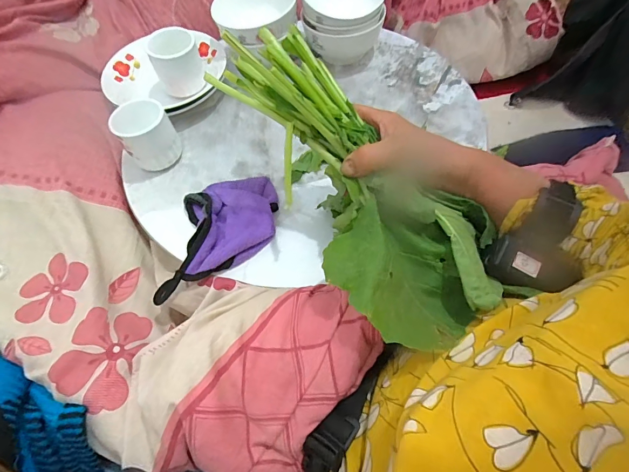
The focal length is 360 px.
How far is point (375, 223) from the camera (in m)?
0.273
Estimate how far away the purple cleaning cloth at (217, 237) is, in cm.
41.3
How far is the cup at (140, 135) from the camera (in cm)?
44.4
